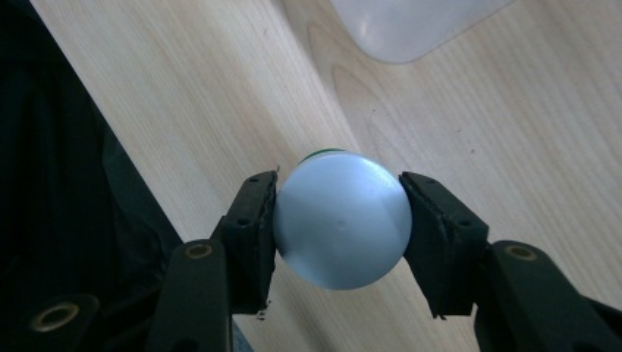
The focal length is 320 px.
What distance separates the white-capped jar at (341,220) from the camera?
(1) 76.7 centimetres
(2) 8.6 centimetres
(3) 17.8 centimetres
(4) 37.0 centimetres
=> 2
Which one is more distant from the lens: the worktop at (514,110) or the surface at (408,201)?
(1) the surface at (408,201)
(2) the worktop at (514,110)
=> 2
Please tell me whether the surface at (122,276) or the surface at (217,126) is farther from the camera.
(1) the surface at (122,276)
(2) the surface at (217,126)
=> 1
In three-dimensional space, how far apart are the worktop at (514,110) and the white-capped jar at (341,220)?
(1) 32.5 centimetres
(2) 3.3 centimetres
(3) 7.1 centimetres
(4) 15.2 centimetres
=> 4
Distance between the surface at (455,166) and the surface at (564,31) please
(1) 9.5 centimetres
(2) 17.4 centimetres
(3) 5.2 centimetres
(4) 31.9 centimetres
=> 1
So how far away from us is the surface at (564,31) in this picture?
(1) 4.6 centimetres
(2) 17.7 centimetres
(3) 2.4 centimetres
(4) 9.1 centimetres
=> 2
